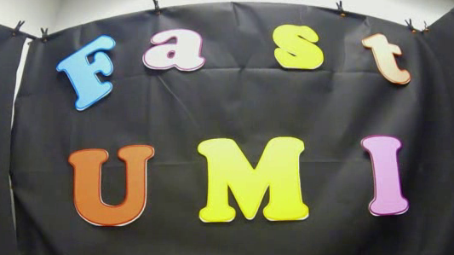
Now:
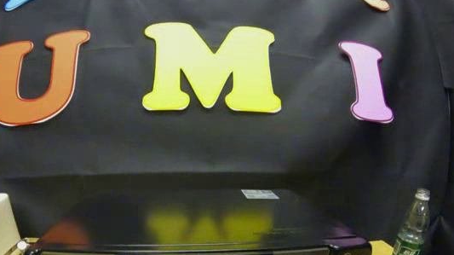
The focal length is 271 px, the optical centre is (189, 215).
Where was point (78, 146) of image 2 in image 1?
[152, 246]
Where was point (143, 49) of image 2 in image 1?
[197, 166]
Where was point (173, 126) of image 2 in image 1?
[223, 234]
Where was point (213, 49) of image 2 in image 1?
[253, 165]
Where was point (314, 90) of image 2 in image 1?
[338, 194]
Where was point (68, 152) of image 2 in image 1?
[144, 250]
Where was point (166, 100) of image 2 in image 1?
[217, 213]
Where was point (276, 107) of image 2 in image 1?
[304, 215]
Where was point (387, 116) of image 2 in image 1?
[402, 207]
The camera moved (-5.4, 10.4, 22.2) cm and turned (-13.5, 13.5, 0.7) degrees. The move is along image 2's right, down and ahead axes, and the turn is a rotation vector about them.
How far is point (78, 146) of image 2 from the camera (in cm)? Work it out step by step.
Same point in image 1: (152, 246)
Lens distortion: too large to triangulate
Depth by eye ~ 59.2 cm
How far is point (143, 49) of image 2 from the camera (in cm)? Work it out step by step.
Same point in image 1: (197, 166)
Lens distortion: too large to triangulate
Depth by eye ~ 55.4 cm
